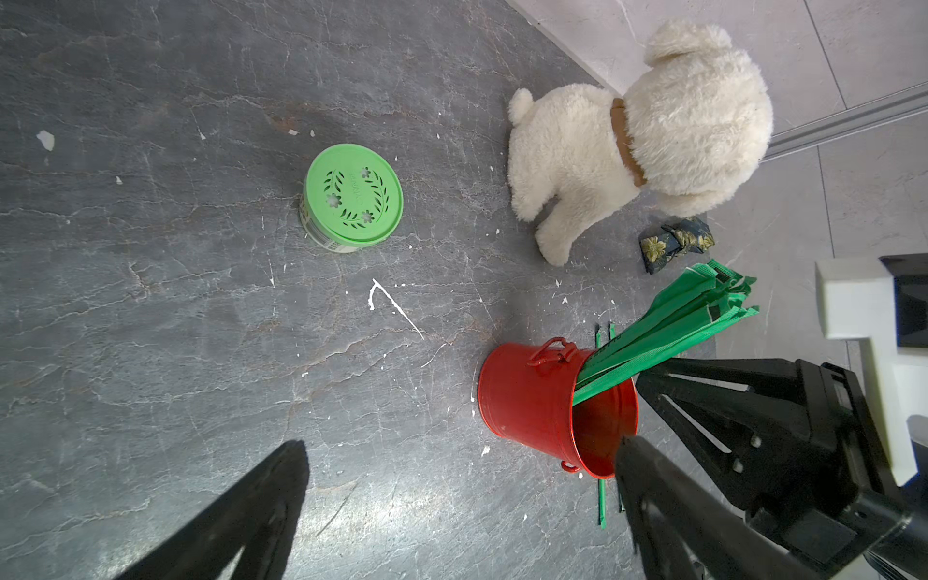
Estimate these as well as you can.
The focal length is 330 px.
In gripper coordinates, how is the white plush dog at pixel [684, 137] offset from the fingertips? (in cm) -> 18.6 cm right, then 6.3 cm up, then 23.0 cm forward
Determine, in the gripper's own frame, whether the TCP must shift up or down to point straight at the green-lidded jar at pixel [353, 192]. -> up
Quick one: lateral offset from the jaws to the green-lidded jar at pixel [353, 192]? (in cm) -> 7.6 cm left
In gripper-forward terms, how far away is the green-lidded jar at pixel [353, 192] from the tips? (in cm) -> 16.4 cm
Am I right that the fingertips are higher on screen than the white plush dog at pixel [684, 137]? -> nope
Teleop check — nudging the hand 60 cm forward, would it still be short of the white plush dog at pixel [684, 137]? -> nope
